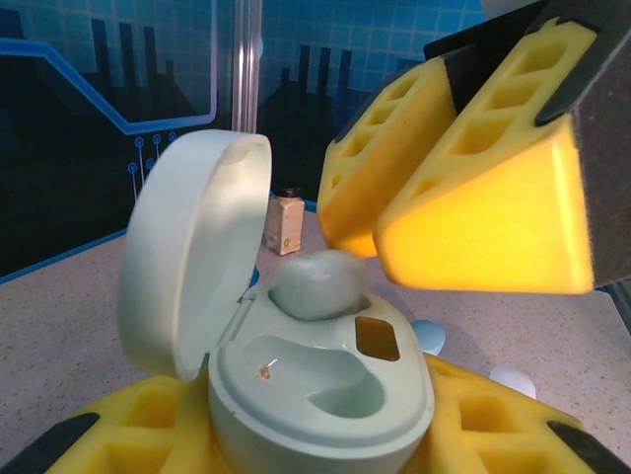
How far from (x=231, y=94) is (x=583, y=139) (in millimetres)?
811

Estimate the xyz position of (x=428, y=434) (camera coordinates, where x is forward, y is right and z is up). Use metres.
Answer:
(0.058, 0.017, -0.030)

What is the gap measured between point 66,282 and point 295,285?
0.486 meters

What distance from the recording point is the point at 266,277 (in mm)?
517

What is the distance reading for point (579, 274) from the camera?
6.8 centimetres

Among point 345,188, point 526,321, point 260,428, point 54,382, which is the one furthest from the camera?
point 526,321

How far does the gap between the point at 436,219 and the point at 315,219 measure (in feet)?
2.164

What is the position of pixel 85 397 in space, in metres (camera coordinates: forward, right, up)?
(0.320, -0.194, -0.135)

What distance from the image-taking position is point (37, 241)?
510mm

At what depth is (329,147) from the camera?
12.1 cm

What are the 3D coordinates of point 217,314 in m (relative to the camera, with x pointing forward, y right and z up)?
(0.077, -0.020, -0.016)

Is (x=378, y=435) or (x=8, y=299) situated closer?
(x=378, y=435)

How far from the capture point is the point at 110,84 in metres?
0.549

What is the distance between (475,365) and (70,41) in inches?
24.53

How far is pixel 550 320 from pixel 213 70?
69.7 cm

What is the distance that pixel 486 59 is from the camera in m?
0.116

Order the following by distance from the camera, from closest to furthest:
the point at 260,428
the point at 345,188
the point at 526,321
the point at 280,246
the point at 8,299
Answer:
the point at 260,428
the point at 345,188
the point at 8,299
the point at 526,321
the point at 280,246

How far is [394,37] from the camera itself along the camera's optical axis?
2.173 feet

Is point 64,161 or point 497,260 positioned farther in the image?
point 64,161

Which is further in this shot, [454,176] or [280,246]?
[280,246]

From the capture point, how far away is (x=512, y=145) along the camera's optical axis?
0.213 ft

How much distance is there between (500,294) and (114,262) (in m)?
0.541

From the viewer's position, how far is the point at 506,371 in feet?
1.197
